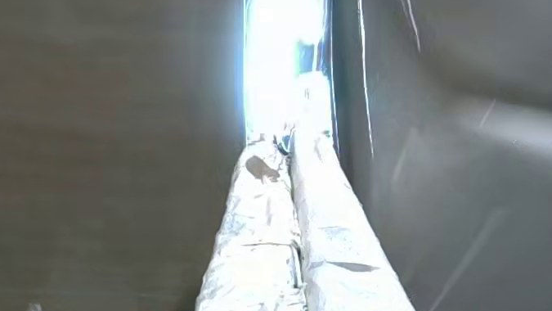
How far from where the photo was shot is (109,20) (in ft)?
1.115

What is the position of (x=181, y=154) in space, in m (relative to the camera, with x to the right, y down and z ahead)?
(-0.076, -0.001, 0.419)

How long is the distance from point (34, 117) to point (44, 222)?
0.114 metres

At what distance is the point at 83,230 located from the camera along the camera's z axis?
461 mm

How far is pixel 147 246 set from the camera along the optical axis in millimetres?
485

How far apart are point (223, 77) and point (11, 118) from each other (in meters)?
0.159

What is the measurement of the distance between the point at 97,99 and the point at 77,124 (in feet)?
0.095

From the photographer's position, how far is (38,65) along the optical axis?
35.1cm

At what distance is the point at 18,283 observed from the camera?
0.496 metres

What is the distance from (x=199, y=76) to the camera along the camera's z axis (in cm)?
37.5

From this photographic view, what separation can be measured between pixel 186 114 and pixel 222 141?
0.038 metres

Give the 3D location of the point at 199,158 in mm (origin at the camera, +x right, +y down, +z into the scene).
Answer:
(-62, 3, 425)

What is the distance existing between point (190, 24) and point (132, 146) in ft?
0.370

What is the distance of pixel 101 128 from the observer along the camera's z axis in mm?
392

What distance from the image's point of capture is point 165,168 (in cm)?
42.7

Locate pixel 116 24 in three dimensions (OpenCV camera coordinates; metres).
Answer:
(-0.104, -0.085, 0.342)

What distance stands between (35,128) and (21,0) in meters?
0.101

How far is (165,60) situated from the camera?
365mm
